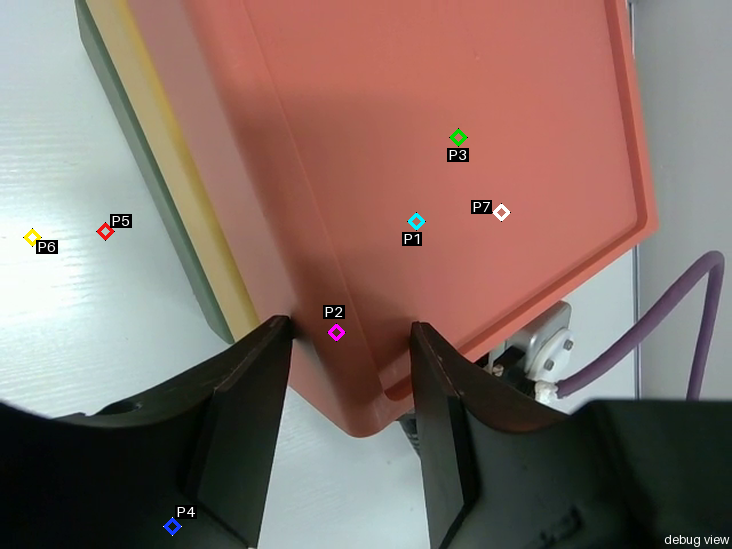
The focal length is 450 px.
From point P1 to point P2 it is 4.4 centimeters.
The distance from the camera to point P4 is 6.9 centimeters.
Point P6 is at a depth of 26.9 centimeters.
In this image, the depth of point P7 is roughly 16.5 centimeters.
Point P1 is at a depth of 14.5 centimeters.
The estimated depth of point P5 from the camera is 28.9 centimeters.
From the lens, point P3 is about 15.0 centimeters away.
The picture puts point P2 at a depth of 13.0 centimeters.
